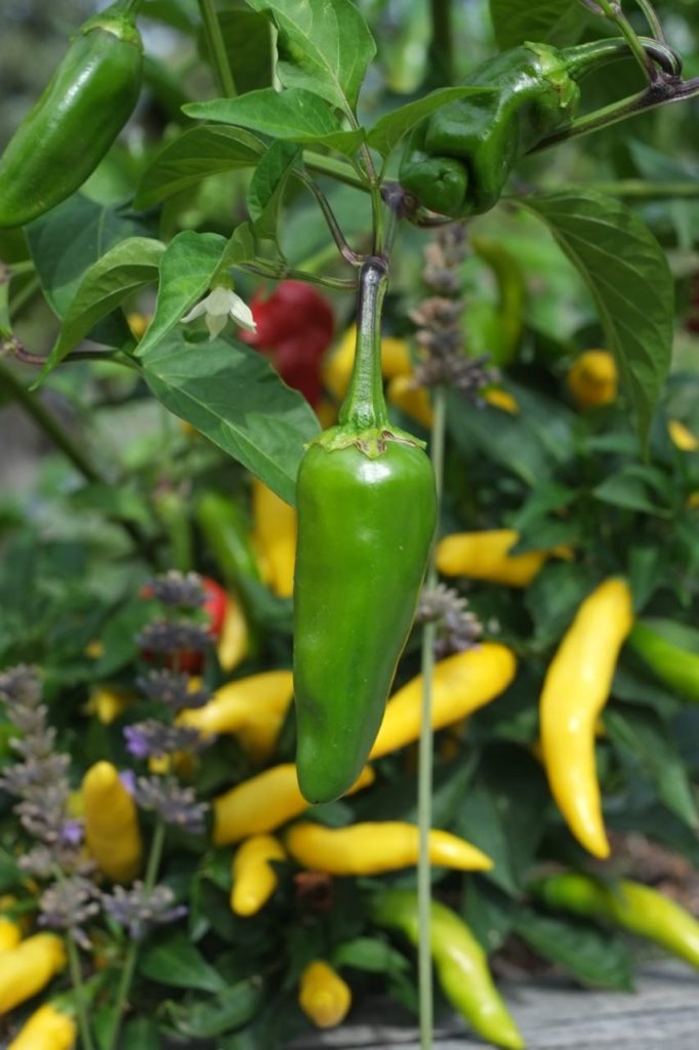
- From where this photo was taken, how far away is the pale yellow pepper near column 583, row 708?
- about 19.1in
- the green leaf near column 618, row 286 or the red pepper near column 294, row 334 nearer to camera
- the green leaf
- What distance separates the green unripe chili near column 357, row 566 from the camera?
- about 13.6in
